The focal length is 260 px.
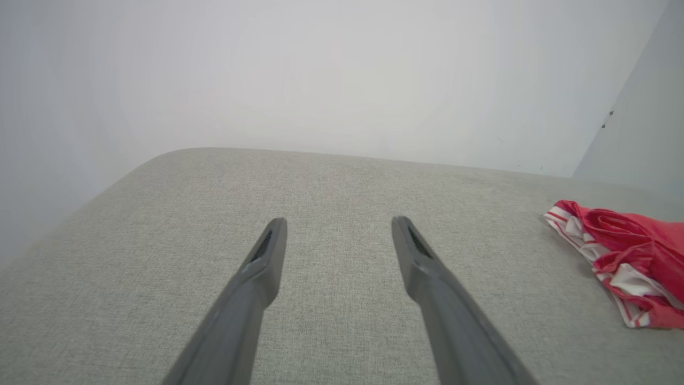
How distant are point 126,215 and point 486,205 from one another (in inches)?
18.48

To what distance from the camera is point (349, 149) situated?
69.8 cm

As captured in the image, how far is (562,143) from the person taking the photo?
0.705 meters

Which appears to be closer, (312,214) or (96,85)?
(312,214)

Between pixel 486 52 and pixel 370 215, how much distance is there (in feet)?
1.683

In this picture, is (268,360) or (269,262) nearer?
(269,262)

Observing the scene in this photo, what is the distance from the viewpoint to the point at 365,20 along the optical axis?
1.807 feet

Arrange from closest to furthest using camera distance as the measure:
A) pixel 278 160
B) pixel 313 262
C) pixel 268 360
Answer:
1. pixel 268 360
2. pixel 313 262
3. pixel 278 160

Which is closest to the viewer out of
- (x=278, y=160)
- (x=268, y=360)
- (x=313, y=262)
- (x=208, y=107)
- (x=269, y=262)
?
(x=269, y=262)

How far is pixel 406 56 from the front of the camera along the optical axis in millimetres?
592

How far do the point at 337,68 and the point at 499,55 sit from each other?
367mm

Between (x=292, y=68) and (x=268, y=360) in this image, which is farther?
(x=292, y=68)

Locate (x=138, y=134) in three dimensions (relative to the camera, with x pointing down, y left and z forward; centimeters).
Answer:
(-12.3, 51.3, 66.8)

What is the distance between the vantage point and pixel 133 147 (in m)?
0.684

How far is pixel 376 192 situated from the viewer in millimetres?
381

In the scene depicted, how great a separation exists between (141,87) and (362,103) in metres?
0.521

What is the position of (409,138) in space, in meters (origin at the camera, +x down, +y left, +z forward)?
(-0.116, -0.179, 0.688)

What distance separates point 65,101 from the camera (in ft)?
2.026

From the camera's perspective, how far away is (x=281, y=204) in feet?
1.121

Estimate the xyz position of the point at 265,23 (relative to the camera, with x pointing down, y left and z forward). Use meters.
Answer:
(-0.333, 0.156, 0.552)

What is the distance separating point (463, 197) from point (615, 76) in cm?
61.9

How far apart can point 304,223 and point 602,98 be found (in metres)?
0.827

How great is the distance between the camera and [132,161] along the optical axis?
2.306ft
